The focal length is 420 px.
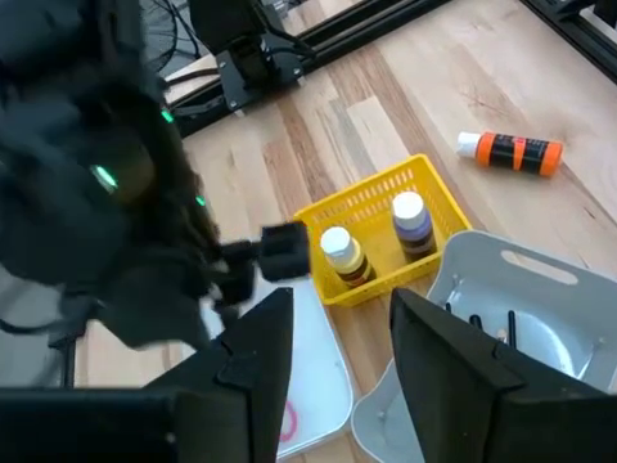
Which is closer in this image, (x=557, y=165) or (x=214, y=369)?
(x=214, y=369)

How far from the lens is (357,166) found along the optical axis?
52.7cm

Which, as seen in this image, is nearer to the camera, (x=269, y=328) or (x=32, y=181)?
(x=269, y=328)

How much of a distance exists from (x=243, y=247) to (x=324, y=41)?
18.40 inches

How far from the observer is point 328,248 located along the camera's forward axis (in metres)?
0.367

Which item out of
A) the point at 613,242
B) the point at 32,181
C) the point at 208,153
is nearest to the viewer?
the point at 32,181

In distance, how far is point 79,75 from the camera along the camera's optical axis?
20.9 cm

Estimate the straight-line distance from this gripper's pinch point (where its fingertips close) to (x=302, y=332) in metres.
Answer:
0.346

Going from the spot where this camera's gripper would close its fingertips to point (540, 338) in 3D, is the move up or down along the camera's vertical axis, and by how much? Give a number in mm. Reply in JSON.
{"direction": "down", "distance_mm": 75}

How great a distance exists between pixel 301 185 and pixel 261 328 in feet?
1.544

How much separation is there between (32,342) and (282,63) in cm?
176.7

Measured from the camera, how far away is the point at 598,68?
1.554 ft

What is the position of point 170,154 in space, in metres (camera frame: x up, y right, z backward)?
(0.047, -0.085, -0.258)

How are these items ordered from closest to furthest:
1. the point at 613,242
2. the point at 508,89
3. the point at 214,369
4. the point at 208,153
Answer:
1. the point at 214,369
2. the point at 613,242
3. the point at 508,89
4. the point at 208,153

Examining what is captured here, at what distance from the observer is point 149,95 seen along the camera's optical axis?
245mm

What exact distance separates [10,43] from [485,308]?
40.2cm

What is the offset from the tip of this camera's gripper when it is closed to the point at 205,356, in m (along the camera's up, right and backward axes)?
(-0.001, -0.026, 0.040)

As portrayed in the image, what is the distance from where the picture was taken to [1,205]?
0.175 metres

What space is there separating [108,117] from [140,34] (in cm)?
4.7

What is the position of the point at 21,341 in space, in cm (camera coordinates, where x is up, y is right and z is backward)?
(-48.0, -125.3, -179.5)

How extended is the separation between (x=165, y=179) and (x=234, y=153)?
369mm

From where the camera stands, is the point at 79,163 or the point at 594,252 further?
the point at 594,252

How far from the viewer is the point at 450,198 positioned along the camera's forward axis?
0.394 metres

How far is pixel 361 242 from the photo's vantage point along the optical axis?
471 millimetres

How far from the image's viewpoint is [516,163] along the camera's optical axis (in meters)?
0.432

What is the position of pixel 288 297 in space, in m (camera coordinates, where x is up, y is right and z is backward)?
(-0.016, -0.005, -0.100)

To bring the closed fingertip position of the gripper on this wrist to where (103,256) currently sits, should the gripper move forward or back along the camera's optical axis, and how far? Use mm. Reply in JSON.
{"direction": "forward", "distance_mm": 81}
